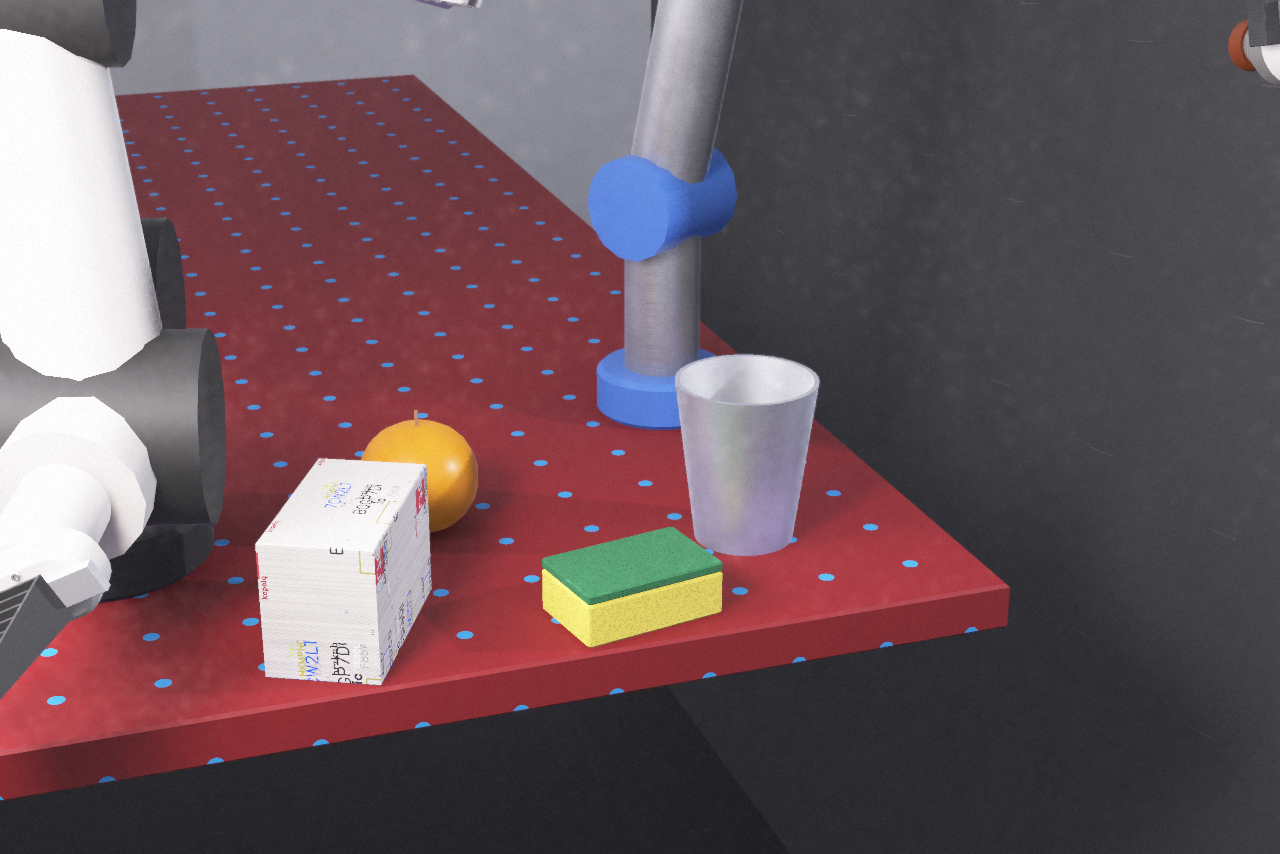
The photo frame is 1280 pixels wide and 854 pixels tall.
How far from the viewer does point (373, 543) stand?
106.5 centimetres

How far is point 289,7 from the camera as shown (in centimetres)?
433.8

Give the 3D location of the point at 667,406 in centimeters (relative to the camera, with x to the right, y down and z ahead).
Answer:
(2.0, -1.5, 142.3)

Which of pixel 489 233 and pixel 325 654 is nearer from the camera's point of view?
pixel 325 654

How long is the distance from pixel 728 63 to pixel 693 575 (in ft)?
1.293

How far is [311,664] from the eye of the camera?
1.089 meters

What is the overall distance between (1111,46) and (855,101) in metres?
0.495

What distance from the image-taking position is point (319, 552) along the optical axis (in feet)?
3.485

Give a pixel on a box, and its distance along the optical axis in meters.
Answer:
[344,571], 1.064 meters

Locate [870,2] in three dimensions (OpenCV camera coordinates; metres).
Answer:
(0.234, -0.432, 2.022)

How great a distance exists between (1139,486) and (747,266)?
86.1 cm

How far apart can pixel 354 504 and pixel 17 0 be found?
0.321 meters

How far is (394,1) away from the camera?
4.357 metres

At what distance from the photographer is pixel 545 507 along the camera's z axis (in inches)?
51.51

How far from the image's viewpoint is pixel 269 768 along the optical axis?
2727 mm

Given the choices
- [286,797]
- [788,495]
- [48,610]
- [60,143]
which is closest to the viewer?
[48,610]

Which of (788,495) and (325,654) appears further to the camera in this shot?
(788,495)

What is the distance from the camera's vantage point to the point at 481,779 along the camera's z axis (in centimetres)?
270.3
